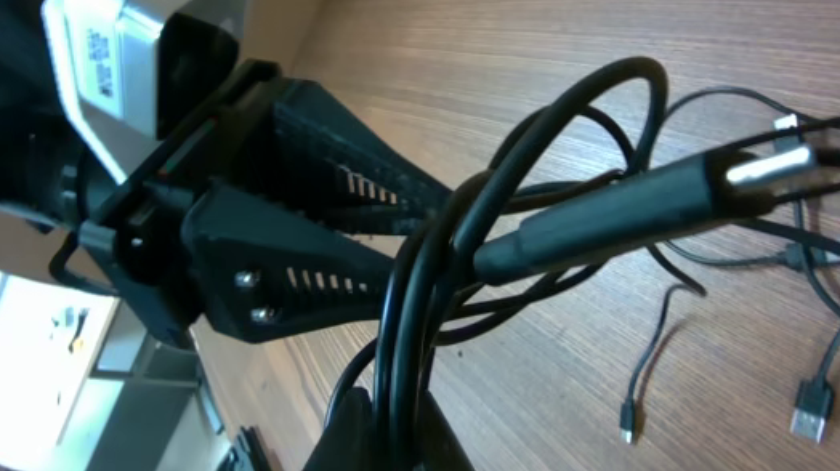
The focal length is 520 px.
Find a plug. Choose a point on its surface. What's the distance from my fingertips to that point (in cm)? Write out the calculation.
Where the fingertips would meet: at (391, 414), depth ~ 9.5 cm
Plug: at (811, 414), depth ~ 27.0 cm
Ahead = object depth - fingertip depth = 27.0 - 9.5 = 17.5 cm
Right of the fingertips ~ 22.1 cm
Down from the fingertips ~ 6.6 cm
Straight-line distance = sqrt(ahead**2 + right**2 + down**2) = sqrt(17.5**2 + 22.1**2 + 6.6**2) = 29.0 cm
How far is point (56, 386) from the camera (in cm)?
215.1
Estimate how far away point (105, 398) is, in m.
2.550
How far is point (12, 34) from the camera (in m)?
0.176
